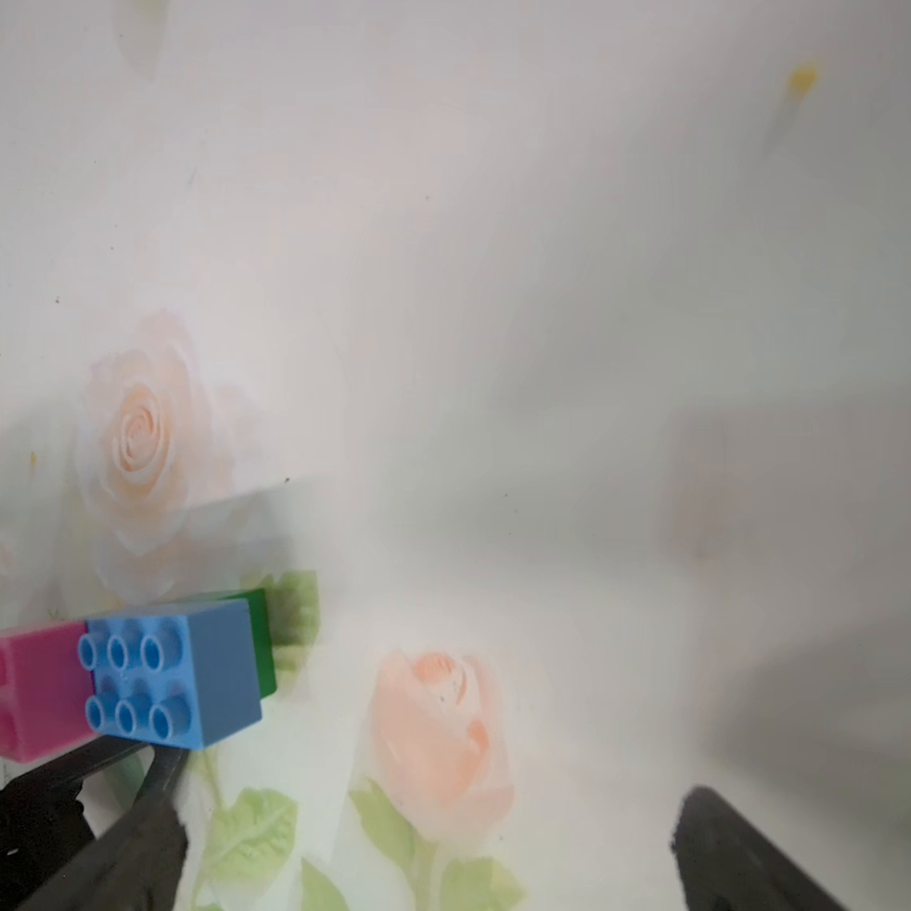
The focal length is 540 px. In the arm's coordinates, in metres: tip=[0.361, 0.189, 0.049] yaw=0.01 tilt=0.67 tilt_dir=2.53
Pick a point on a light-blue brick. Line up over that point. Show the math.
Light-blue brick: pixel (166, 659)
Going straight down, the gripper lands at: (524, 713)
Error right in the picture ≈ -0.080 m
Error up in the picture ≈ 0.009 m
Picture right, in the arm's axes = (cos(yaw), sin(yaw)) = (cos(0.01), sin(0.01)) = (1.000, 0.010)
Picture up, in the arm's axes = (-sin(yaw), cos(yaw)) = (-0.010, 1.000)
Move = error right × picture right + error up × picture up = -0.080 × (1.000, 0.010) + 0.009 × (-0.010, 1.000) = (-0.080, 0.008) m
Goal = tip + move = (0.361, 0.189) + (-0.080, 0.008) = (0.281, 0.197) m
Distance to move = √((-0.080)² + 0.008²) = 0.080 m
Lined up before moving (within 0.02 m)? 0.080 ≥ 0.02, so no
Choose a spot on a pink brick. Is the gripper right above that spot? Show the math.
Pink brick: pixel (22, 672)
Going straight down, the gripper lands at: (524, 713)
Error right in the picture ≈ -0.128 m
Error up in the picture ≈ 0.000 m
Picture right, in the arm's axes = (cos(yaw), sin(yaw)) = (cos(0.01), sin(0.01)) = (1.000, 0.010)
Picture up, in the arm's axes = (-sin(yaw), cos(yaw)) = (-0.010, 1.000)
Move = error right × picture right + error up × picture up = -0.128 × (1.000, 0.010) + 0.000 × (-0.010, 1.000) = (-0.128, -0.001) m
Goal = tip + move = (0.361, 0.189) + (-0.128, -0.001) = (0.233, 0.188) m
Distance to move = √((-0.128)² + (-0.001)²) = 0.128 m
Lined up (within 0.02 m)? 0.128 ≥ 0.02, so no
